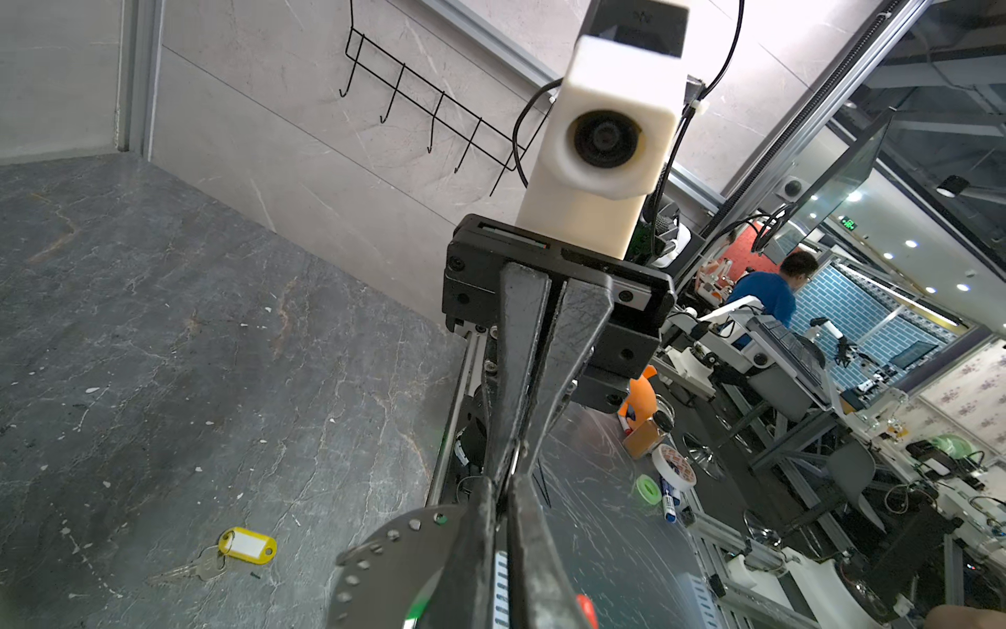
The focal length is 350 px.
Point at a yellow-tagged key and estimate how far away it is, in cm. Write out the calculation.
Location: (249, 544)
Endpoints: (220, 537), (274, 555)
Size in pixels = √((274 − 220)² + (555 − 537)²) = 57 px
Actual size ≈ 5.0 cm
Depth = focal length × actual size / size in pixels = 350 × 5.0 / 57 = 30.7 cm
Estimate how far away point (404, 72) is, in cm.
61.1
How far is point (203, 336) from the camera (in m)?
0.455
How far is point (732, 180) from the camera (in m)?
0.644
